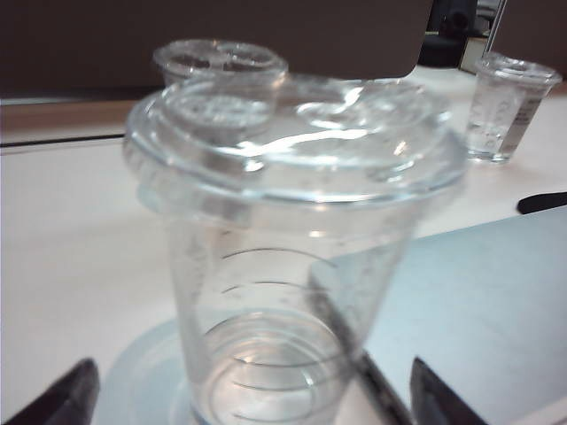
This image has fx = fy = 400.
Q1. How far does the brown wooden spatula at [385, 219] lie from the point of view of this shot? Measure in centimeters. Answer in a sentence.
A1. I don't see any brown wooden spatula in this image.

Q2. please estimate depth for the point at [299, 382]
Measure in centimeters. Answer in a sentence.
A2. It's about 21.2 centimeters away.

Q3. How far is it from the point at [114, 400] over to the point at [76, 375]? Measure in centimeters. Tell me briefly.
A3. Looks like 12.9 centimeters.

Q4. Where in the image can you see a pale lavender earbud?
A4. No pale lavender earbud in view, so I can't say.

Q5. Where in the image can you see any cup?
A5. [283, 266]

